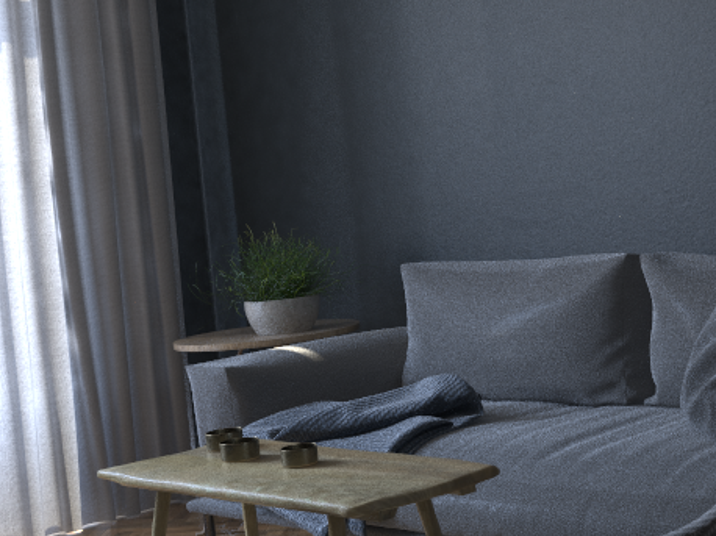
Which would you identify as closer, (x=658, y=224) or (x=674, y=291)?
(x=674, y=291)

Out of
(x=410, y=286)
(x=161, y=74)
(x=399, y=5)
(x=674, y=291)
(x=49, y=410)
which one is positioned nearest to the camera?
(x=674, y=291)

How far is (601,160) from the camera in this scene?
152 inches

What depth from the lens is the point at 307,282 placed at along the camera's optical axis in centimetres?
429

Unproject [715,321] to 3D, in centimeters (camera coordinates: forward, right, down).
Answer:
(296, 77, 12)

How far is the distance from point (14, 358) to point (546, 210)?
181 centimetres

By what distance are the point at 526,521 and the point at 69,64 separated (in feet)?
8.65

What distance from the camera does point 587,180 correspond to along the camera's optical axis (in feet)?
12.8

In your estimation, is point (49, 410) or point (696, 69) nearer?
point (696, 69)

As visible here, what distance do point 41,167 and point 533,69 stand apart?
1713 mm

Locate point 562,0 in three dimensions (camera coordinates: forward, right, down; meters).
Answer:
(3.90, 0.58, -0.76)

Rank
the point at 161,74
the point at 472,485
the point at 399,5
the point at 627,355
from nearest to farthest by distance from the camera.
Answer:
the point at 472,485 < the point at 627,355 < the point at 399,5 < the point at 161,74

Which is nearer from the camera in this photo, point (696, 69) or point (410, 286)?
point (696, 69)

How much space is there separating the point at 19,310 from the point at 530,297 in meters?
1.84

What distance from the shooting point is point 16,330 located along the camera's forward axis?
15.1 feet

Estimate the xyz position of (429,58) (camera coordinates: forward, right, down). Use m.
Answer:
(4.34, 0.22, -0.66)

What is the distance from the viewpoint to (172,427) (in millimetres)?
5017

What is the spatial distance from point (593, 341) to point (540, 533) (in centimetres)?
76

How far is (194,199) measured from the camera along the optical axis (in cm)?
532

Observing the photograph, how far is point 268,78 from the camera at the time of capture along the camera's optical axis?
497 centimetres

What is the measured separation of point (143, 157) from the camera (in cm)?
497

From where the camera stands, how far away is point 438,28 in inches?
169

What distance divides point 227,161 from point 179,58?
0.45 m
